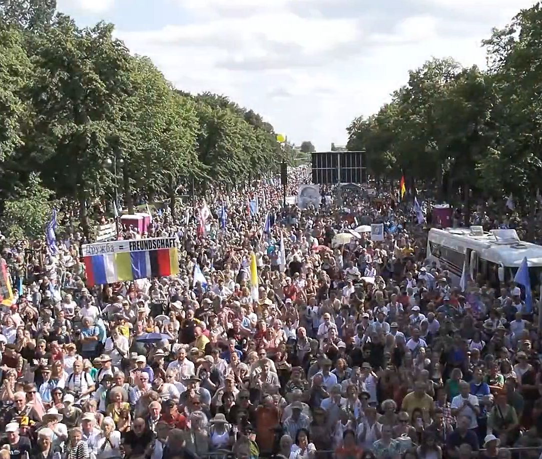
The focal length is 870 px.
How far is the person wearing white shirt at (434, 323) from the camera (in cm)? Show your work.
Endpoints: (432, 312), (434, 334)
Real size: about 37.0 cm
Apparent size = sqrt((434 - 432)^2 + (334 - 312)^2) = 22 px
Distance = focal length * real size / apparent size = 870 * 37.0 / 22 = 1463.2 cm
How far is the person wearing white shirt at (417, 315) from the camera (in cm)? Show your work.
Endpoints: (417, 305), (417, 325)
Real size: about 32.9 cm
Apparent size = 325 - 305 = 20 px
Distance = focal length * real size / apparent size = 870 * 32.9 / 20 = 1431.2 cm
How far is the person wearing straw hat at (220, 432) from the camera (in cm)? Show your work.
Endpoints: (218, 413), (219, 450)
Real size: about 40.1 cm
Apparent size = sqrt((219 - 218)^2 + (450 - 413)^2) = 37 px
Distance = focal length * real size / apparent size = 870 * 40.1 / 37 = 942.9 cm
